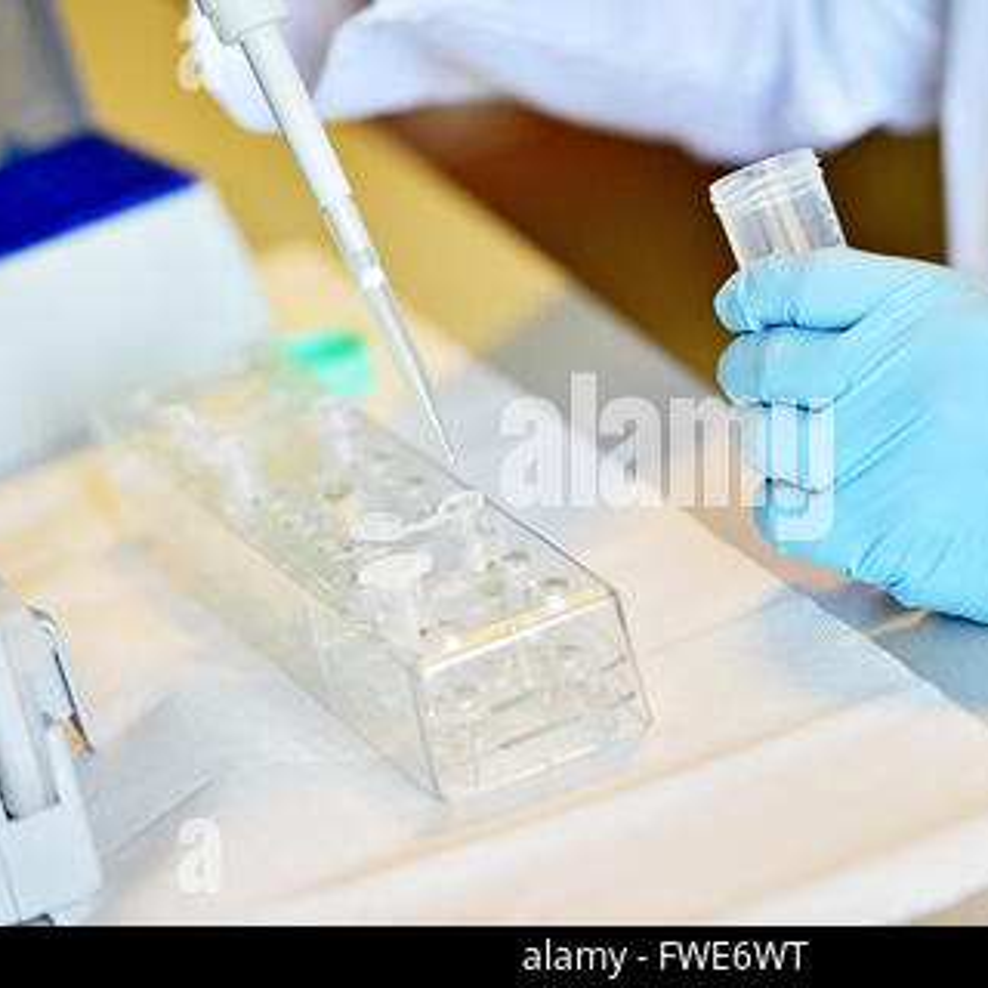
**how wide would u say the clear sample tube near <776, 208> is
1: 5.7 cm
2: 11.4 cm
3: 2.9 cm
4: 22.6 cm**
3

